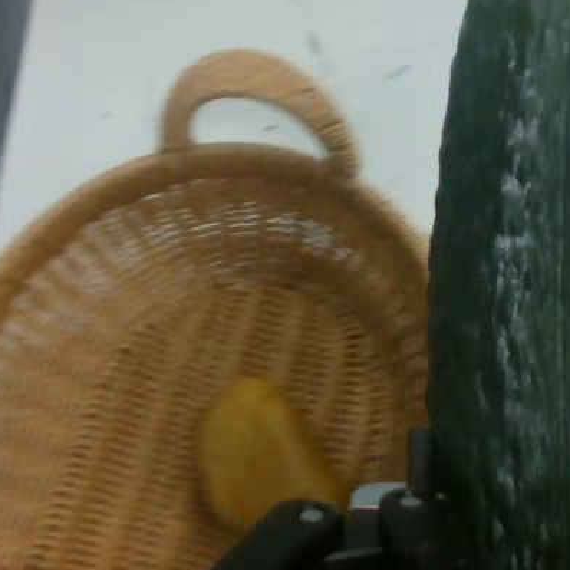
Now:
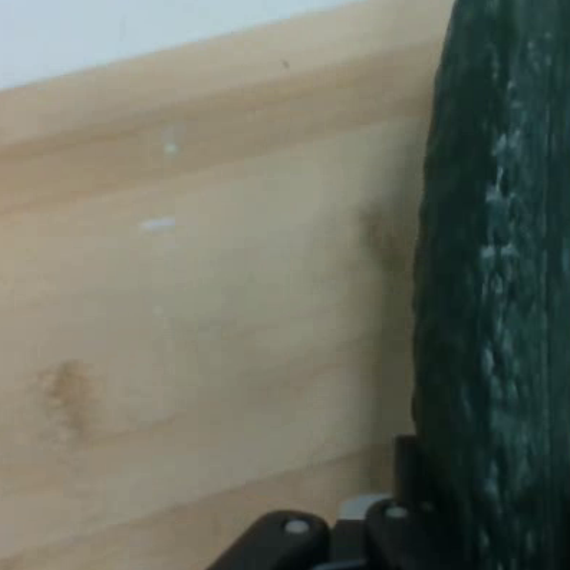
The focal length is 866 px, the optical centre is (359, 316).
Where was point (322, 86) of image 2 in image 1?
out of view
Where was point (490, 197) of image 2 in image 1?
moved
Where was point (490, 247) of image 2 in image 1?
moved
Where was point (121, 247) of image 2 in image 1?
out of view
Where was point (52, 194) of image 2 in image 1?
out of view
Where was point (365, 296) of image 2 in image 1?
out of view
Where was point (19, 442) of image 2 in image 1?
out of view
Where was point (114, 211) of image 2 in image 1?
out of view
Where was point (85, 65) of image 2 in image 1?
out of view
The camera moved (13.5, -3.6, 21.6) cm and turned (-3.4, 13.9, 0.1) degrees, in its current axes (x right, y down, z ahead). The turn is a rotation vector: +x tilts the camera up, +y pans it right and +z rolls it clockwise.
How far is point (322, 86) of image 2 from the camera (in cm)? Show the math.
In image 1: out of view, so can't triangulate
Depth by eye ≈ 26.6 cm
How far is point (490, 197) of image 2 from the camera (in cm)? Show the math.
In image 1: it moved, so can't triangulate
Depth by eye ≈ 16.0 cm
